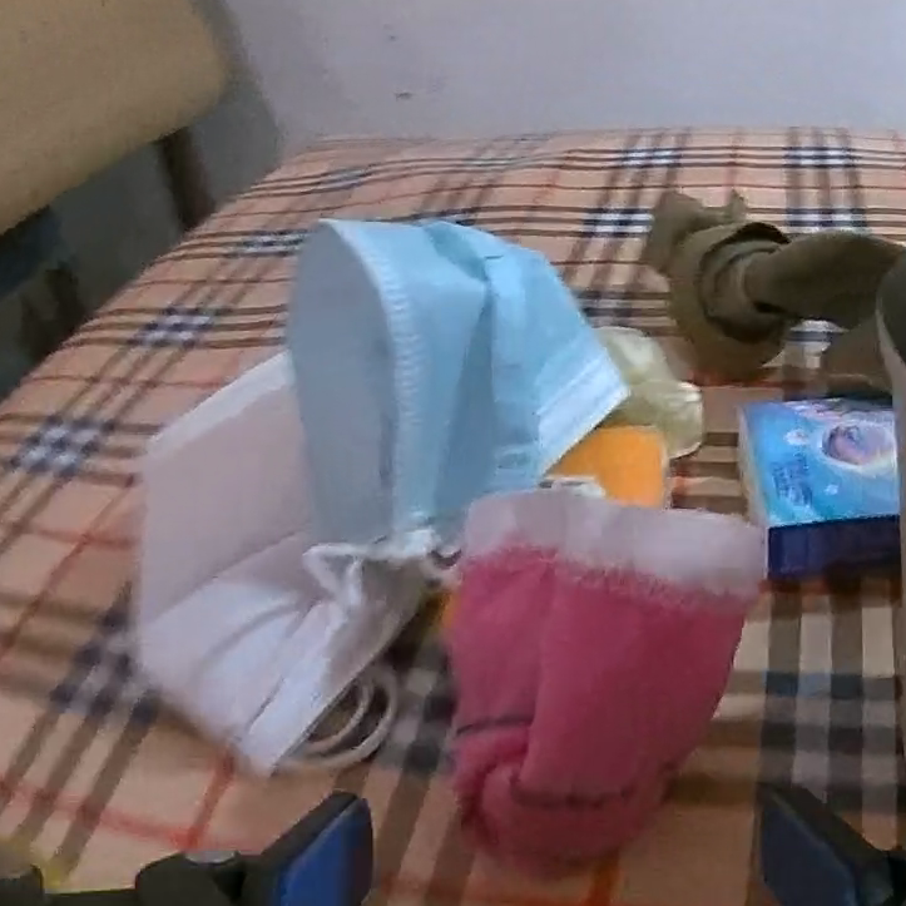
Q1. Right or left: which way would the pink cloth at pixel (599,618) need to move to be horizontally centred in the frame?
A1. left

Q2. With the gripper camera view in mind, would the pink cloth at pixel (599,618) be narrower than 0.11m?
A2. yes

